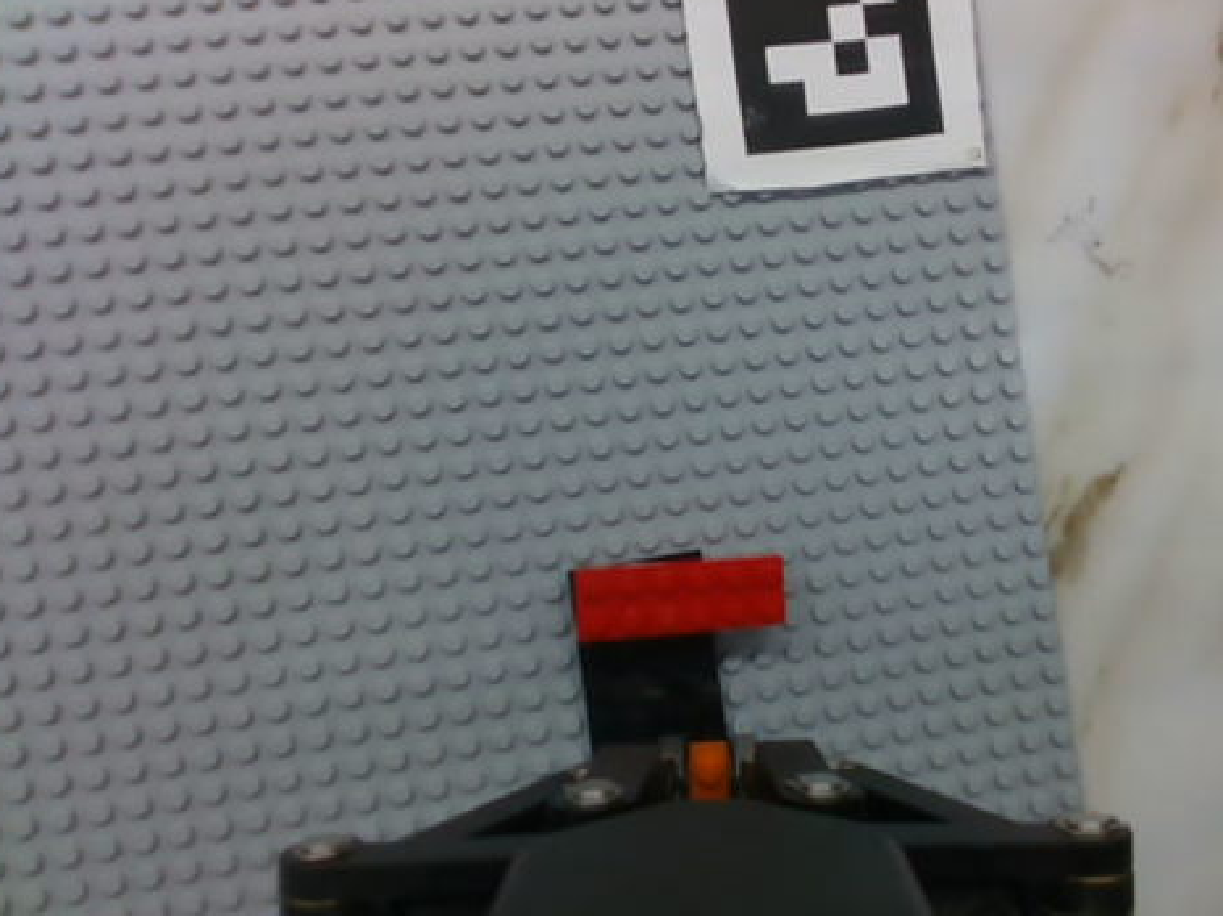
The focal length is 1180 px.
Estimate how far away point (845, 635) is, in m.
0.293
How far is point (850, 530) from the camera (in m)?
0.293
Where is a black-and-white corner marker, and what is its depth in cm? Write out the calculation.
Location: (835, 51)
Endpoints: (695, 81), (973, 63)
Span in pixels = √((973 - 695)² + (81 - 63)²) = 279 px
Actual span ≈ 7.0 cm
Depth = focal length · actual span / span in pixels = 1180 · 7.0 / 279 = 29.6 cm
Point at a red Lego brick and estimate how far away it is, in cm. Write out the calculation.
Location: (677, 598)
Endpoints: (574, 607), (781, 588)
Span in pixels = √((781 - 574)² + (607 - 588)²) = 208 px
Actual span ≈ 4.8 cm
Depth = focal length · actual span / span in pixels = 1180 · 4.8 / 208 = 27.2 cm
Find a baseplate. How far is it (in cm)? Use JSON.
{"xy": [356, 351], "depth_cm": 27.3}
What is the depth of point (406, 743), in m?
0.275
